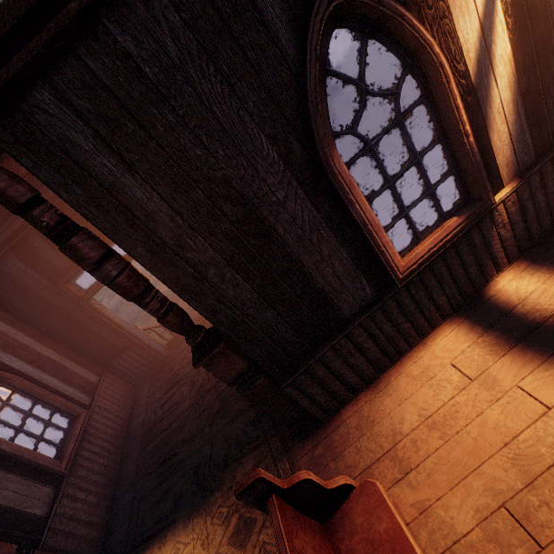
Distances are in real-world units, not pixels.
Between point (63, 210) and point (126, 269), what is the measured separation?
14.0 ft

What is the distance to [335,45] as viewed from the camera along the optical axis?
32.6 metres

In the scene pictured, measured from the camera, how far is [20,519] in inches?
143

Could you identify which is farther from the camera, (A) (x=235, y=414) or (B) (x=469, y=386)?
(A) (x=235, y=414)

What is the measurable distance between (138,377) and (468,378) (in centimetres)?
673

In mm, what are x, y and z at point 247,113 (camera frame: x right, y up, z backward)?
(-200, 1109, -1964)

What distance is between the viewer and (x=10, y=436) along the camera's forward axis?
7.04 metres

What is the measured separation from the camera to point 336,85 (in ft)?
76.3

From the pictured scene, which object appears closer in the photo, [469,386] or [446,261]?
[469,386]

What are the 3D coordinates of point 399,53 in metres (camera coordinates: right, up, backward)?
(0.88, 1.62, -2.11)

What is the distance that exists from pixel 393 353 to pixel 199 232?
7.93 feet

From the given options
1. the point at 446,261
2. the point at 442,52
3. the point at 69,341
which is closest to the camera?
the point at 442,52

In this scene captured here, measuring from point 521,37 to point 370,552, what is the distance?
3.95 meters

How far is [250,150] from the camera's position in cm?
205

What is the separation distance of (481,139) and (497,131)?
0.57 ft

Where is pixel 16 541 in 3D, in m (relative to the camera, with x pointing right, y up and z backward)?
(-3.15, -3.21, -3.47)

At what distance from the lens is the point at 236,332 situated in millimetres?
2572

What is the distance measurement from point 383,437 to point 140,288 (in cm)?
261

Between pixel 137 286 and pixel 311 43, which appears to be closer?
pixel 311 43

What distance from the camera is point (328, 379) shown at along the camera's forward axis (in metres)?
3.06

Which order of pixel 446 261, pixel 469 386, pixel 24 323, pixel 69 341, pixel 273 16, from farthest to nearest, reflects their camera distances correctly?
pixel 69 341 > pixel 24 323 > pixel 446 261 > pixel 469 386 > pixel 273 16

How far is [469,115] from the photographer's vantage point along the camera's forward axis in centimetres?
245

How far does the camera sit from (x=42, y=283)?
5.57 metres
